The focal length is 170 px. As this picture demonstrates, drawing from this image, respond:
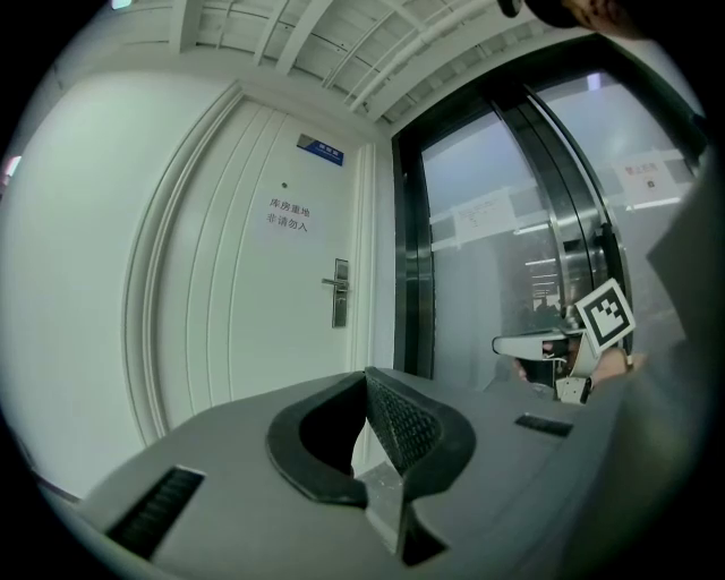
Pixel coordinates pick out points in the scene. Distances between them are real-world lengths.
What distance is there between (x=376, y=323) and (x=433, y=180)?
1.086 meters

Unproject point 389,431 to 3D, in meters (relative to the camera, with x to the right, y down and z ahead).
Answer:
(0.013, 0.080, 0.078)

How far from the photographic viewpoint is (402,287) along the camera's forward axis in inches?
40.00

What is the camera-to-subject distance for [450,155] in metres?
0.971

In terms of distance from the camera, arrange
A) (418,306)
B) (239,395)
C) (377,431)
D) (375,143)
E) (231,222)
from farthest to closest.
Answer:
(375,143)
(418,306)
(231,222)
(239,395)
(377,431)

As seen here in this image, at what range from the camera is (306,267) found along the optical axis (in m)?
0.735

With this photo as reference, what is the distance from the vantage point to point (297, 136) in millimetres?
748

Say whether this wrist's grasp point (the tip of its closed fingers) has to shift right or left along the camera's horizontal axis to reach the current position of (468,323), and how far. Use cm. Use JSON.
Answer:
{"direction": "right", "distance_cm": 52.8}

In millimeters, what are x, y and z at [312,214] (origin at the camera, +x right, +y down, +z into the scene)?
(-266, -360, 778)

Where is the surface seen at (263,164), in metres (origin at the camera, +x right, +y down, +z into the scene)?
(-0.487, -0.584, 0.631)

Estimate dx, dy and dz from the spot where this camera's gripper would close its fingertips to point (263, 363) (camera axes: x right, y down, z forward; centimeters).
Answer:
(-40.3, 23.7, 45.6)

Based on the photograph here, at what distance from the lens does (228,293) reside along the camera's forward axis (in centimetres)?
52.1

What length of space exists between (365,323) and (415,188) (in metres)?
1.088

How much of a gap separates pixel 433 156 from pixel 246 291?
1.526 metres

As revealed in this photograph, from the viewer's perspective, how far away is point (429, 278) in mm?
1013

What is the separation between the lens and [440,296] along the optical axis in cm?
96.1

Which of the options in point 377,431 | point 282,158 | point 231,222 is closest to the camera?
point 377,431

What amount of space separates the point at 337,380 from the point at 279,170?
951mm

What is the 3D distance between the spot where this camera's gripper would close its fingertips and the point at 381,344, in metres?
0.850

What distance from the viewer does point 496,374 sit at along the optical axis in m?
0.644

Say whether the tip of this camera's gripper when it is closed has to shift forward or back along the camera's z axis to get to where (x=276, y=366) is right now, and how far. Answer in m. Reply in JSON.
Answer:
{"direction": "forward", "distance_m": 0.487}

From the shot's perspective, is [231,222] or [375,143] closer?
[231,222]

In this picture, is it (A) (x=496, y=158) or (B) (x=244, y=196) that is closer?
(B) (x=244, y=196)

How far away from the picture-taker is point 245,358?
52.7 centimetres

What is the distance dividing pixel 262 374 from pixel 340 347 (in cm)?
36.6

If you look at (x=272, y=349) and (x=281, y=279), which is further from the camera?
(x=281, y=279)

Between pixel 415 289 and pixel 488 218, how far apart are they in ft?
1.955
